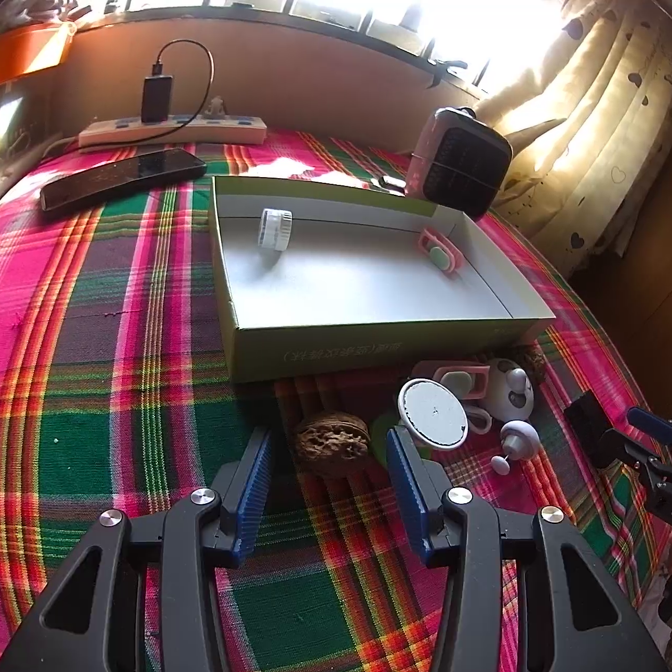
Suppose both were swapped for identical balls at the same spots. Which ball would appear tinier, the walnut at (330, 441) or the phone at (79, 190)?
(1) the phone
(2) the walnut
1

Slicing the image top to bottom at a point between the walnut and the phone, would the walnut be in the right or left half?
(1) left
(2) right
2

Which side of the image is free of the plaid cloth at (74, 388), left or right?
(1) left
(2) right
2

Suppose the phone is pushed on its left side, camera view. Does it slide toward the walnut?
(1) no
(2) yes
2

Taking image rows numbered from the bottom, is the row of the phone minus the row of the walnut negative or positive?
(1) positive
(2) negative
1

